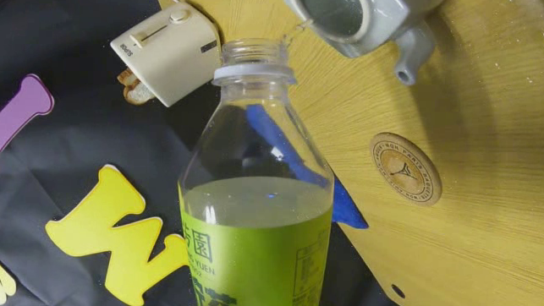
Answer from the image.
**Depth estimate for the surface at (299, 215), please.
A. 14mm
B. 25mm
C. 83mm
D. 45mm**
C. 83mm

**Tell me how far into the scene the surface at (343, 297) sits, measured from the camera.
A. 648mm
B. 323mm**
A. 648mm

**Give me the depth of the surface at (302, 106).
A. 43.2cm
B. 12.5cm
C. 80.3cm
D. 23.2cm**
A. 43.2cm

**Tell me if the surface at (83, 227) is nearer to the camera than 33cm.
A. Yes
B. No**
B. No

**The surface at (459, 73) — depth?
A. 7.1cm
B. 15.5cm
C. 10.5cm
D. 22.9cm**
B. 15.5cm

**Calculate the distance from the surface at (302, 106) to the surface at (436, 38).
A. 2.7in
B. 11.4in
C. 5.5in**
B. 11.4in

